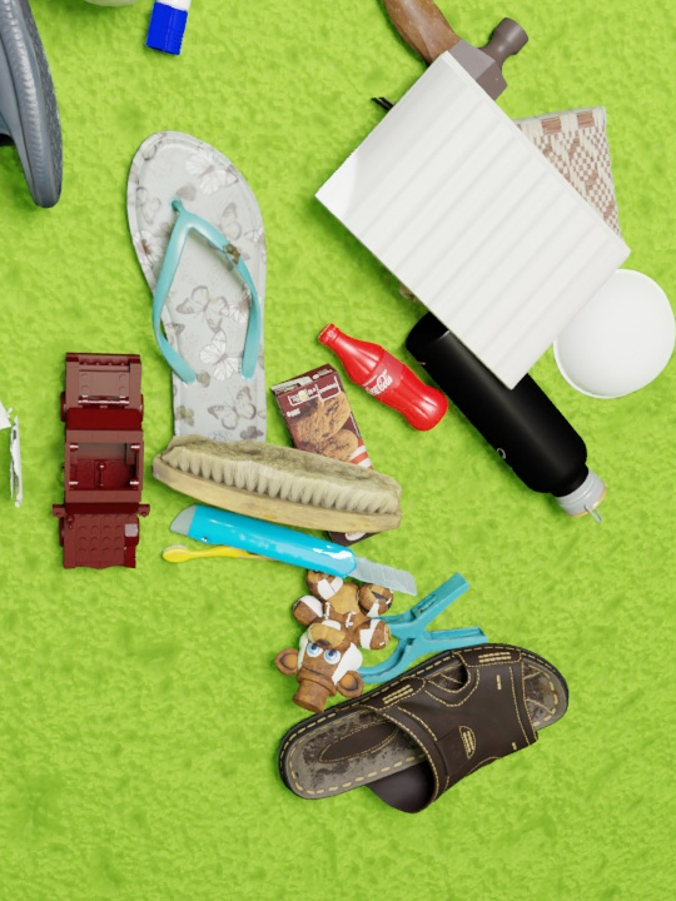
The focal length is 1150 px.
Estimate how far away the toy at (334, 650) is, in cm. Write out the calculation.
Edge pixels: (353, 581), (311, 712)
Actual size across the view ≈ 11.3 cm
Size in pixels = √((353 - 311)² + (712 - 581)²) = 138 px
Distance = focal length · actual size / size in pixels = 1150 · 11.3 / 138 = 94.2 cm
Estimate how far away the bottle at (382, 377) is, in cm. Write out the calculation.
Edge pixels: (321, 330), (441, 420)
Actual size across the view ≈ 11.9 cm
Size in pixels = √((441 - 321)² + (420 - 330)²) = 150 px
Distance = focal length · actual size / size in pixels = 1150 · 11.9 / 150 = 91.2 cm
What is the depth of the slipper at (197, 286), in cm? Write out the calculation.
Edge pixels: (192, 135), (190, 435)
Actual size across the view ≈ 22.4 cm
Size in pixels = √((192 - 190)² + (435 - 135)²) = 300 px
Distance = focal length · actual size / size in pixels = 1150 · 22.4 / 300 = 85.9 cm
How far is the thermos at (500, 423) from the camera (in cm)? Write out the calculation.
Edge pixels: (422, 315), (596, 509)
Actual size across the view ≈ 21.3 cm
Size in pixels = √((596 - 422)² + (509 - 315)²) = 261 px
Distance = focal length · actual size / size in pixels = 1150 · 21.3 / 261 = 93.9 cm
